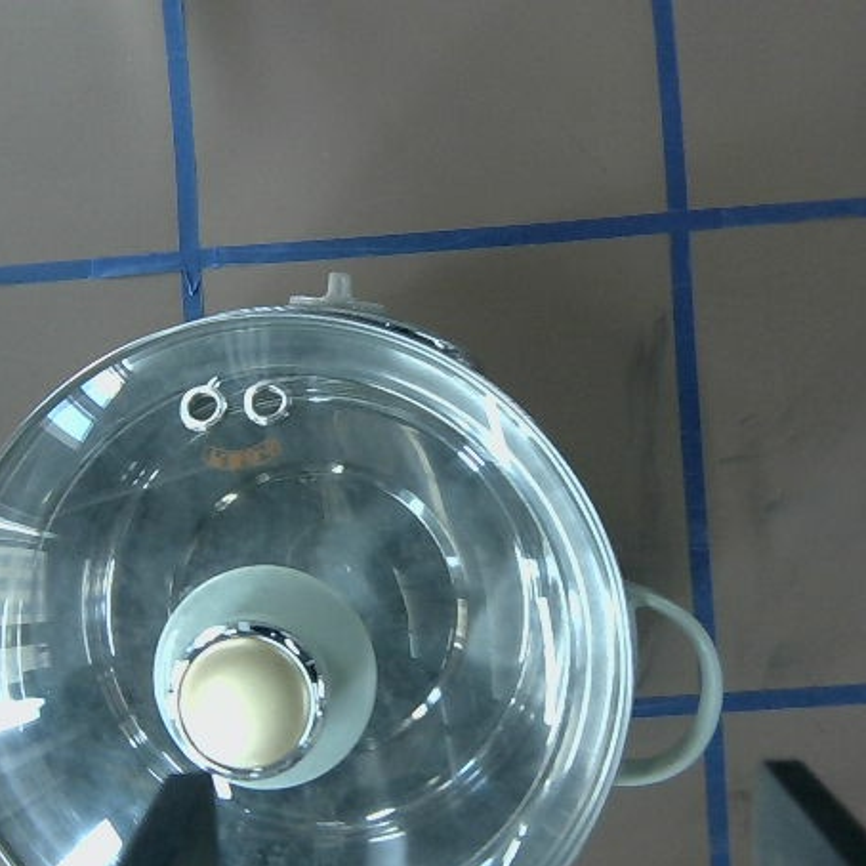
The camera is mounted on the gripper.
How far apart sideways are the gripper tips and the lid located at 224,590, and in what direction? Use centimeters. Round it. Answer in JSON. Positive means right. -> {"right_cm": -7}
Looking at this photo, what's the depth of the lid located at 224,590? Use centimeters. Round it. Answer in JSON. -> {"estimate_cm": 27}
